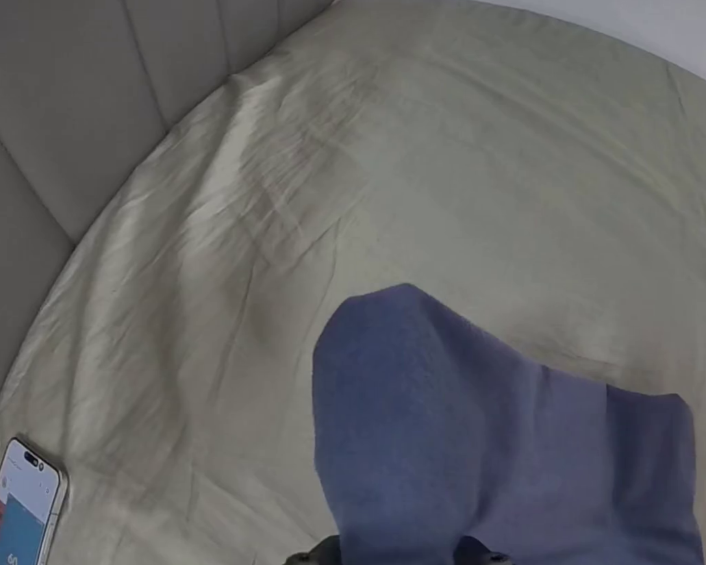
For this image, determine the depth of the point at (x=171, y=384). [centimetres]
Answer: 22.1 centimetres.
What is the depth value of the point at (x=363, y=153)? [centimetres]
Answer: 34.1 centimetres.
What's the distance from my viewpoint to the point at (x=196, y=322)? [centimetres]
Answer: 24.6 centimetres.
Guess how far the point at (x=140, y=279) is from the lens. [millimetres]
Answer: 274 millimetres.
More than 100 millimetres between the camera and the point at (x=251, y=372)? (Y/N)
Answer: Y.
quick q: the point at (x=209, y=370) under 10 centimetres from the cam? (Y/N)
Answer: N.
